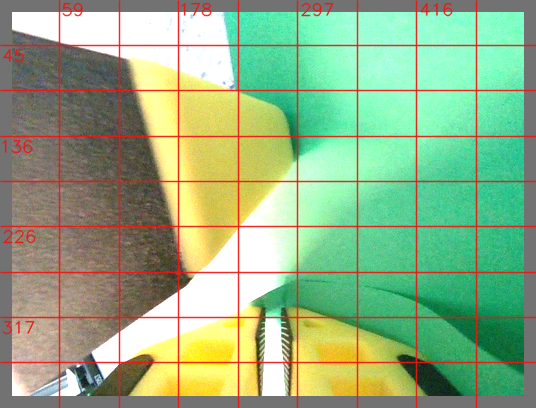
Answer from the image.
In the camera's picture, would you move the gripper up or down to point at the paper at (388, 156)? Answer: up
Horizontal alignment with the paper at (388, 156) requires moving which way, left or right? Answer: right
